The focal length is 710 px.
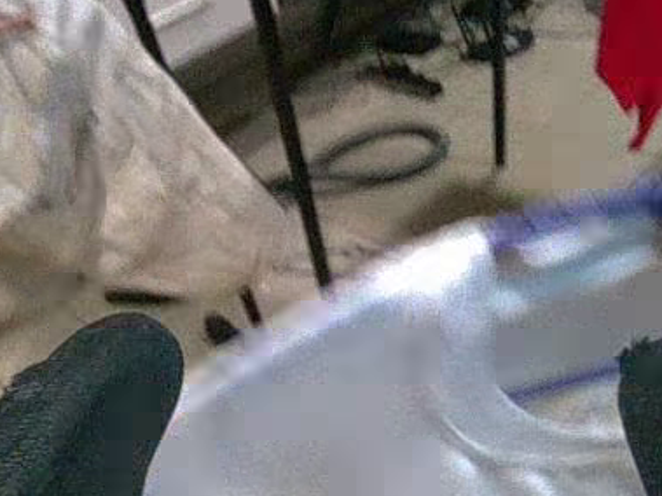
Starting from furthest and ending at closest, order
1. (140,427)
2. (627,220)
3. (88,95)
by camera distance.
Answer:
(88,95) > (627,220) > (140,427)

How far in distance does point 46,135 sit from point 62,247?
0.16 metres

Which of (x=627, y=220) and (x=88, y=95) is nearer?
(x=627, y=220)

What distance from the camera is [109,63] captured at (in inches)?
31.38

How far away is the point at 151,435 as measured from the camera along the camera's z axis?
0.301 ft

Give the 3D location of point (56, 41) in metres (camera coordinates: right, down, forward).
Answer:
(-0.283, -0.213, 0.755)

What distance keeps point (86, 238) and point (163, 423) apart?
2.802ft

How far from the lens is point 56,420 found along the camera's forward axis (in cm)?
6.9

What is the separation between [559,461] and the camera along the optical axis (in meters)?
0.21

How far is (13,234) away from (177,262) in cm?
21.1

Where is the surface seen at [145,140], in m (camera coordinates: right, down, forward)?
(-0.216, -0.125, 0.847)

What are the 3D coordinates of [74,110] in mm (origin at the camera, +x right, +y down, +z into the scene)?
(-285, -151, 806)

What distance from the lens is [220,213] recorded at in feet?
3.05

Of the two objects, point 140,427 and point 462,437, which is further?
point 462,437

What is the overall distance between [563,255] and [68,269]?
2.884 feet

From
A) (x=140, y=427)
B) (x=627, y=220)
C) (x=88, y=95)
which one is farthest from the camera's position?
(x=88, y=95)

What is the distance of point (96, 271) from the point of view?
94.4 centimetres

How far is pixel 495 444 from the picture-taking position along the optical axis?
203 millimetres

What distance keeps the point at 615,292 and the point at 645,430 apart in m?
0.10

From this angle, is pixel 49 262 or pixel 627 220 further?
pixel 49 262

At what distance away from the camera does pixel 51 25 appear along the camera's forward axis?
0.75 metres

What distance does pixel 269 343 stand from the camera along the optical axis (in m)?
0.17

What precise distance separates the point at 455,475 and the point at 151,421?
0.14 m
